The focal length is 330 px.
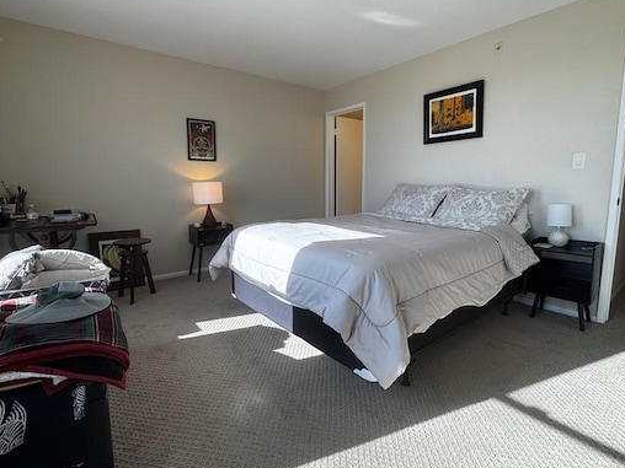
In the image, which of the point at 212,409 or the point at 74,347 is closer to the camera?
the point at 74,347

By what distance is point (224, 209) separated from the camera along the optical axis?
440 cm

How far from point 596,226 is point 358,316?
2.27 meters

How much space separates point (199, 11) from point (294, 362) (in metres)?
2.87

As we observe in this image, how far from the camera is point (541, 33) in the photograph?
2.69 metres

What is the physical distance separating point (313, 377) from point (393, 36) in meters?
3.13

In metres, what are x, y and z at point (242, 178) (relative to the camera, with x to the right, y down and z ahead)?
(-0.93, -0.76, 4.46)

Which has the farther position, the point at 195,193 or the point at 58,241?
the point at 195,193

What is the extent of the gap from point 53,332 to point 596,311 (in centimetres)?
349

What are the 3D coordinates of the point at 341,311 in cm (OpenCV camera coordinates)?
(15, 38, 166)

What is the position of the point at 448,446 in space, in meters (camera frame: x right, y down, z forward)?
(0.59, 0.92, 1.45)

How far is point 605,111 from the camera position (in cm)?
241

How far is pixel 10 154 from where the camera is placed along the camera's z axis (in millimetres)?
3075

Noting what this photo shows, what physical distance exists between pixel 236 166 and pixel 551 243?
3.58 meters

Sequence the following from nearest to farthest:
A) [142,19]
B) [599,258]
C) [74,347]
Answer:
[74,347]
[599,258]
[142,19]

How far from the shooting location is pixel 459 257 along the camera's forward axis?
2.04 meters

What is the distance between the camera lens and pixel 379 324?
1.59m

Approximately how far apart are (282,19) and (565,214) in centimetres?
287

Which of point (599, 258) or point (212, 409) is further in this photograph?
point (599, 258)

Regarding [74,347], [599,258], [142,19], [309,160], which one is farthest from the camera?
[309,160]

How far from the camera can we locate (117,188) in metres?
3.60

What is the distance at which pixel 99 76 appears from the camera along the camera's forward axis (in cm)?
337

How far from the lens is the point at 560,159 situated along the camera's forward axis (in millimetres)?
2695
